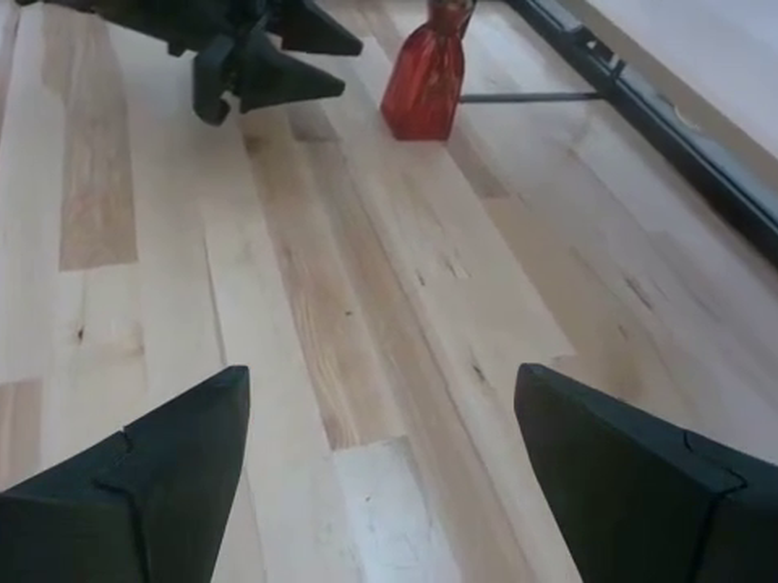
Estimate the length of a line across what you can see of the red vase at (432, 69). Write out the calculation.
Actual size ≈ 5.9 cm
Edge pixels: (395, 60), (462, 76)
Size in pixels = √((462 − 395)² + (76 − 60)²) = 69 px
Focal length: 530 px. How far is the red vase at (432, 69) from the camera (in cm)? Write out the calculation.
Distance from the camera = focal length × actual size / size in pixels = 530 × 5.9 / 69 = 45.3 cm
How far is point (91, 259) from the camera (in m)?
0.329
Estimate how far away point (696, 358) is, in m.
0.351
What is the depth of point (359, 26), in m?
0.588
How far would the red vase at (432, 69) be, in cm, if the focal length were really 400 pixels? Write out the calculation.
Distance from the camera = focal length × actual size / size in pixels = 400 × 5.9 / 69 = 34.2 cm
